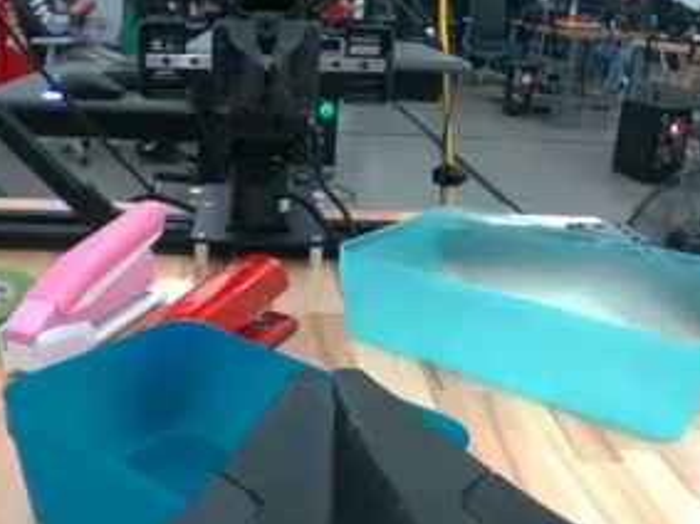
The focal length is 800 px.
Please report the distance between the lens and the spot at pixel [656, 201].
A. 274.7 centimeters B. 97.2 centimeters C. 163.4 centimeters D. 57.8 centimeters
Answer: A
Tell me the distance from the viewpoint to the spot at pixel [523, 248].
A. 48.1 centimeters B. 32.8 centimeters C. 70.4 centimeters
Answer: C
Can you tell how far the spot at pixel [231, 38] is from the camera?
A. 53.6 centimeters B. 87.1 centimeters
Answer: A
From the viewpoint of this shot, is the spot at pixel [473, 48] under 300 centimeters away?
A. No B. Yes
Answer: A
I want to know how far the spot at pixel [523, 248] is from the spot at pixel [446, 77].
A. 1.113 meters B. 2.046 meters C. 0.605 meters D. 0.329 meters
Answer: C
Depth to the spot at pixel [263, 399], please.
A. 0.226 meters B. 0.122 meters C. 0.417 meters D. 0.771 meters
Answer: C
